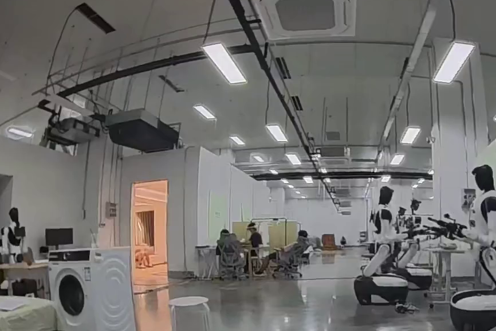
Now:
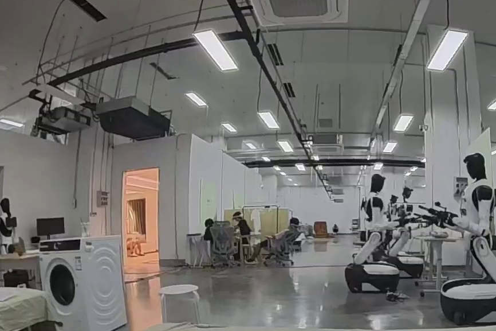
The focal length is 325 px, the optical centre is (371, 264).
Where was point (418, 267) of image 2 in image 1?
[427, 279]
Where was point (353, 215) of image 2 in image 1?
[360, 227]
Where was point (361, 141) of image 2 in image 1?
[368, 154]
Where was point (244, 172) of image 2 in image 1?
[252, 184]
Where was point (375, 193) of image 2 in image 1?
[383, 205]
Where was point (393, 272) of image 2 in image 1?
[402, 284]
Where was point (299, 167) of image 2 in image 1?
[307, 179]
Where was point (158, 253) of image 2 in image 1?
[166, 265]
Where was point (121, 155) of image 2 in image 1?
[129, 166]
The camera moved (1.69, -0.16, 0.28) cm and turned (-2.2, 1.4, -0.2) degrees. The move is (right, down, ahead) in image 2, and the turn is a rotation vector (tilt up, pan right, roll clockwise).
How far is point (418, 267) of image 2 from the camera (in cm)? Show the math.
In image 1: (427, 279)
Lens distortion: small
Corrected for the turn = (427, 279) rotated by (2.2, -1.4, 0.2) degrees = (419, 267)
Shift in x = 419 - 418 = 1 px, too small to triangulate
Depth ≈ 537.1 cm
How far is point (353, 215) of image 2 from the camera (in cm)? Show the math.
In image 1: (360, 227)
Lens distortion: small
Corrected for the turn = (360, 227) rotated by (2.2, -1.4, 0.2) degrees = (352, 214)
Shift in x = 352 - 353 = -1 px, too small to triangulate
Depth ≈ 859.2 cm
